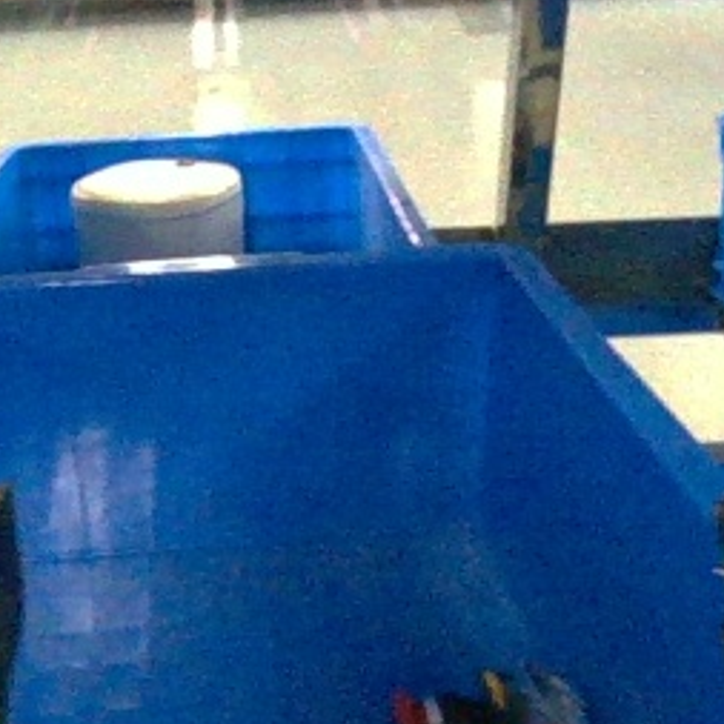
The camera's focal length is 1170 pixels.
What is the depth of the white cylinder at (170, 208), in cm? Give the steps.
Actual span: about 13.8 cm
Endpoints: (76, 216), (244, 202)
Apparent span = sqrt((244 - 76)^2 + (216 - 202)^2) = 169 px
Depth = focal length * actual span / apparent span = 1170 * 13.8 / 169 = 95.5 cm
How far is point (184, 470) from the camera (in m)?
0.652
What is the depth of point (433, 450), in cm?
65.5
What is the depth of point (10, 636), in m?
0.114
